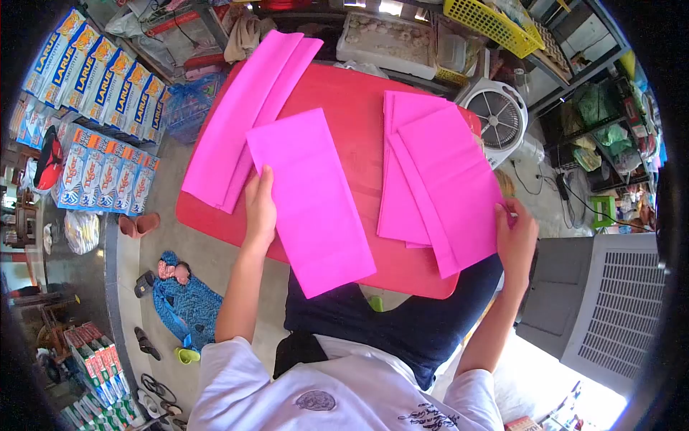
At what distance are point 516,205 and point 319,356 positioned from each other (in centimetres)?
50.6

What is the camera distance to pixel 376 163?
0.430 m

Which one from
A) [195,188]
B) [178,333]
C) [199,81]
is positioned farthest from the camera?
[178,333]

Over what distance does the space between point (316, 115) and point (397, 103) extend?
16.1 centimetres

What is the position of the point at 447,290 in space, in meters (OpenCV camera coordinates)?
(0.222, 0.148, 0.385)

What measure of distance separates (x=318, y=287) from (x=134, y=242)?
1.197 metres

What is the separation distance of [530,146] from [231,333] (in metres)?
1.496

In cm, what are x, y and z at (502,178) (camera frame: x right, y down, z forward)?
(81.0, -18.4, 84.6)

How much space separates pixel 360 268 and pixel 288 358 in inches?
12.23

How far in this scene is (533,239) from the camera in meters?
0.246

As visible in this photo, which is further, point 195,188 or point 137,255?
point 137,255

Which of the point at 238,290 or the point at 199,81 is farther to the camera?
the point at 199,81

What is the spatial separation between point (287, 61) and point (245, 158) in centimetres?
25.1

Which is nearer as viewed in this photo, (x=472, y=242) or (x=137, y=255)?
(x=472, y=242)

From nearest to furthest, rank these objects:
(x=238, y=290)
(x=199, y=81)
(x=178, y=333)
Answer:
(x=238, y=290) < (x=199, y=81) < (x=178, y=333)

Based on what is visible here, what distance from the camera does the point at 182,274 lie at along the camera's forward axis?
833 millimetres

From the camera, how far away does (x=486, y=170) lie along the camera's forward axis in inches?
12.83

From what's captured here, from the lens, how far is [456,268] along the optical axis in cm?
35.0

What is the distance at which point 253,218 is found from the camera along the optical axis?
323 mm

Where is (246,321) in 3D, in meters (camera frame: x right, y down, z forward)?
(-0.164, 0.192, 0.348)

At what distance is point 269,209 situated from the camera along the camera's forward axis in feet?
1.094

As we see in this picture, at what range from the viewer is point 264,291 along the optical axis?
89.0 centimetres

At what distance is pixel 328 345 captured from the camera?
44.1 cm
